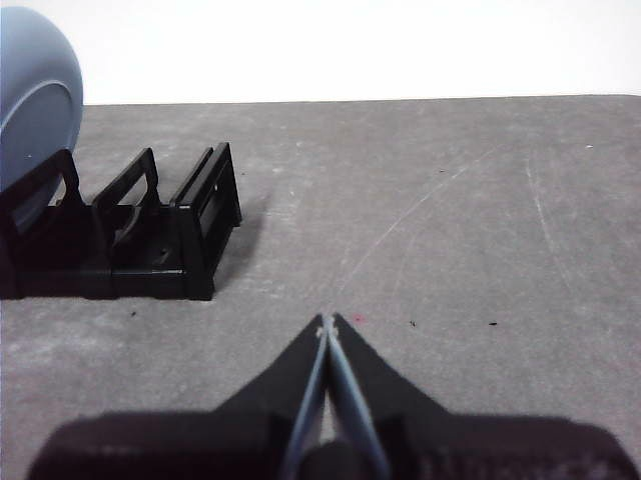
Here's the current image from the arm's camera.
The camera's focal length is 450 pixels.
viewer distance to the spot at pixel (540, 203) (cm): 44
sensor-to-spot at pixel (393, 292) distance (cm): 33
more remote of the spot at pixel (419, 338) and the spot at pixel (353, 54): spot at pixel (353, 54)
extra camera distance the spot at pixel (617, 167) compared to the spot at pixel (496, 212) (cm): 7
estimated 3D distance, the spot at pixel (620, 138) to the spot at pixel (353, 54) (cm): 40
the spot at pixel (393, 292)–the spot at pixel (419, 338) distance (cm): 5
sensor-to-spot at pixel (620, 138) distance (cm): 57
